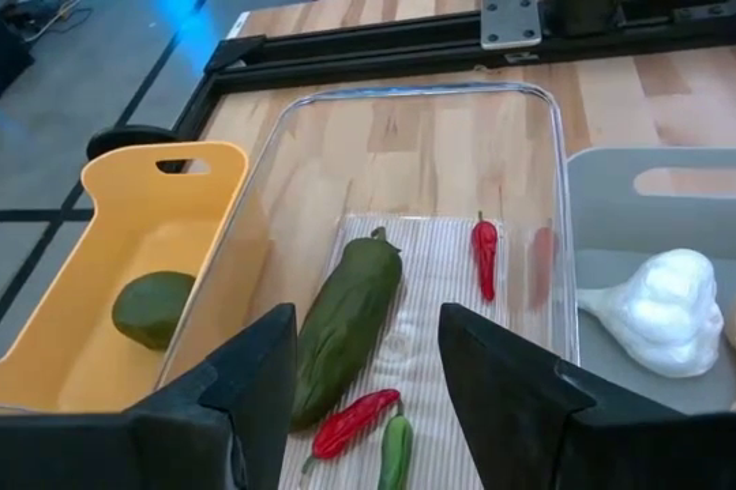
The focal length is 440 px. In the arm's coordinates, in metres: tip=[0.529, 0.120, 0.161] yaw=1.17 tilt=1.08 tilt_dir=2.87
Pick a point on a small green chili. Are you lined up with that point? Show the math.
Small green chili: at (394, 449)
Spot straight below the gripper: (420, 482)
Error right in the picture ≈ -0.011 m
Error up in the picture ≈ 0.013 m
Picture right, in the arm's axes = (cos(yaw), sin(yaw)) = (cos(1.17), sin(1.17)) = (0.390, 0.921)
Picture up, in the arm's axes = (-sin(yaw), cos(yaw)) = (-0.921, 0.390)
Move = error right × picture right + error up × picture up = -0.011 × (0.390, 0.921) + 0.013 × (-0.921, 0.390) = (-0.016, -0.005) m
Goal = tip + move = (0.529, 0.120) + (-0.016, -0.005) = (0.513, 0.115) m
Distance to move = √((-0.016)² + (-0.005)²) = 0.017 m
Lined up (within 0.02 m)? 0.017 < 0.02, so yes
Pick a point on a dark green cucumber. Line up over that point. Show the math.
Dark green cucumber: at (350, 327)
Spot straight below the gripper: (420, 482)
Error right in the picture ≈ -0.026 m
Error up in the picture ≈ 0.075 m
Picture right, in the arm's axes = (cos(yaw), sin(yaw)) = (cos(1.17), sin(1.17)) = (0.390, 0.921)
Picture up, in the arm's axes = (-sin(yaw), cos(yaw)) = (-0.921, 0.390)
Move = error right × picture right + error up × picture up = -0.026 × (0.390, 0.921) + 0.075 × (-0.921, 0.390) = (-0.079, 0.005) m
Goal = tip + move = (0.529, 0.120) + (-0.079, 0.005) = (0.450, 0.125) m
Distance to move = √((-0.079)² + 0.005²) = 0.079 m
Already lined up (within 0.02 m)? 0.079 ≥ 0.02, so no
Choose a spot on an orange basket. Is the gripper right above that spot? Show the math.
Orange basket: at (120, 177)
Spot straight below the gripper: (420, 482)
Error right in the picture ≈ -0.195 m
Error up in the picture ≈ 0.206 m
Picture right, in the arm's axes = (cos(yaw), sin(yaw)) = (cos(1.17), sin(1.17)) = (0.390, 0.921)
Picture up, in the arm's axes = (-sin(yaw), cos(yaw)) = (-0.921, 0.390)
Move = error right × picture right + error up × picture up = -0.195 × (0.390, 0.921) + 0.206 × (-0.921, 0.390) = (-0.266, -0.099) m
Goal = tip + move = (0.529, 0.120) + (-0.266, -0.099) = (0.263, 0.021) m
Distance to move = √((-0.266)² + (-0.099)²) = 0.284 m
Lined up (within 0.02 m)? 0.284 ≥ 0.02, so no
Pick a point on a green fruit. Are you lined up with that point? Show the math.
Green fruit: at (153, 306)
Spot straight below the gripper: (420, 482)
Error right in the picture ≈ -0.152 m
Error up in the picture ≈ 0.101 m
Picture right, in the arm's axes = (cos(yaw), sin(yaw)) = (cos(1.17), sin(1.17)) = (0.390, 0.921)
Picture up, in the arm's axes = (-sin(yaw), cos(yaw)) = (-0.921, 0.390)
Move = error right × picture right + error up × picture up = -0.152 × (0.390, 0.921) + 0.101 × (-0.921, 0.390) = (-0.152, -0.101) m
Goal = tip + move = (0.529, 0.120) + (-0.152, -0.101) = (0.377, 0.019) m
Distance to move = √((-0.152)² + (-0.101)²) = 0.182 m
Lined up (within 0.02 m)? 0.182 ≥ 0.02, so no
